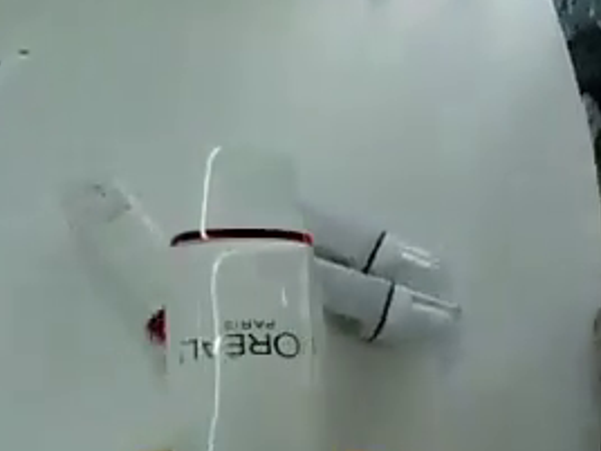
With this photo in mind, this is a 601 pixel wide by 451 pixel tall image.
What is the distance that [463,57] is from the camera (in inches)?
18.40

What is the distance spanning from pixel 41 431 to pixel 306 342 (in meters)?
0.183

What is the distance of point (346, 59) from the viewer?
0.439 m

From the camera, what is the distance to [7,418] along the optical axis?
0.209 meters

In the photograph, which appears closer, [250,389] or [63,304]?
[250,389]

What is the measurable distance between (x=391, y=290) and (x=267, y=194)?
5.24 inches

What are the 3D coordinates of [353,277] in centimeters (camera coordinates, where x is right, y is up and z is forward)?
(2.9, -2.8, 25.3)

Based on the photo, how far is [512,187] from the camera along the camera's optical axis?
1.142ft

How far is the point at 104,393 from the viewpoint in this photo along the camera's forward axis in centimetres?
22.6

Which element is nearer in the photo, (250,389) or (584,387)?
(250,389)

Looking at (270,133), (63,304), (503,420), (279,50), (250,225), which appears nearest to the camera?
(250,225)

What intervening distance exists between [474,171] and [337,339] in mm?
184

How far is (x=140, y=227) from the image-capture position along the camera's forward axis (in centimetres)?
25.0

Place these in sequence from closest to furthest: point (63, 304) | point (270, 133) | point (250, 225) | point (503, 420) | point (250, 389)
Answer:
point (250, 389) → point (250, 225) → point (503, 420) → point (63, 304) → point (270, 133)

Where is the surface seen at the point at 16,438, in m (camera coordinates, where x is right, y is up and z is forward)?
(-0.150, -0.115, 0.202)

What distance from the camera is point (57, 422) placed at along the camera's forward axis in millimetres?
212

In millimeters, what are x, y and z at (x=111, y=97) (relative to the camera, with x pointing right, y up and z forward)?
(-163, 113, 380)

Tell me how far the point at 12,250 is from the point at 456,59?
0.448m

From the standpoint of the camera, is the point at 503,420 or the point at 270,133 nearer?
the point at 503,420

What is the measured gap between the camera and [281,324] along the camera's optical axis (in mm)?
117

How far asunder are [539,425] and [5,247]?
357mm

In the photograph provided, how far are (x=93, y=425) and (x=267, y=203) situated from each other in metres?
0.168

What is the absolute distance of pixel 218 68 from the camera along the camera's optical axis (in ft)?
1.355
